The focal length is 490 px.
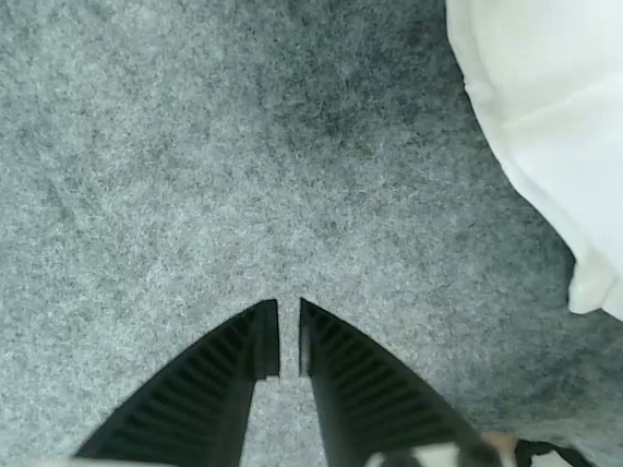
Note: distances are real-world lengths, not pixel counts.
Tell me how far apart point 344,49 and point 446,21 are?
30 millimetres

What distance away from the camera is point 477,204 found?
6.36 inches

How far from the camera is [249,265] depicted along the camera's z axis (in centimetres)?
17.0

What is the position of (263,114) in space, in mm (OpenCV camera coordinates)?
(-15, -37, 153)

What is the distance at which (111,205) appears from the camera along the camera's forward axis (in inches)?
6.48

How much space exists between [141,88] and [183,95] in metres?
0.013

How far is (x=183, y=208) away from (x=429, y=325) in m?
0.094

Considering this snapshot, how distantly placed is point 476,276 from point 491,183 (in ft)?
0.105

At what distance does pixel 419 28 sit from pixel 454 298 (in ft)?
0.289

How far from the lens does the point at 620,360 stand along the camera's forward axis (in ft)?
0.587

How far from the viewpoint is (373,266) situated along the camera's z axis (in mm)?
168

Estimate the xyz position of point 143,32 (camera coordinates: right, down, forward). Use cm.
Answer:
(-4.9, -5.9, 14.4)

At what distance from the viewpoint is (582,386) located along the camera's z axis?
7.10 inches

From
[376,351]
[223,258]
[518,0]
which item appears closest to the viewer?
[376,351]

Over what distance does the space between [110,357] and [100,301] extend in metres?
0.024

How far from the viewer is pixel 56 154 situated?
159 millimetres

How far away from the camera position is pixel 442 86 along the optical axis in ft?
0.492

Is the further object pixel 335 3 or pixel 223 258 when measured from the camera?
pixel 223 258

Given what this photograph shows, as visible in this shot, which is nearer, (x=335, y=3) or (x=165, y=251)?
(x=335, y=3)

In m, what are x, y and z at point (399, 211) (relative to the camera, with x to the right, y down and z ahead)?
(0.029, -0.007, 0.162)

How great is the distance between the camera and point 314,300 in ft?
0.566

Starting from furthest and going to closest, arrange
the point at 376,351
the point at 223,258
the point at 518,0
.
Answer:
the point at 223,258, the point at 518,0, the point at 376,351

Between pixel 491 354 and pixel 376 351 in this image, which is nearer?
pixel 376 351
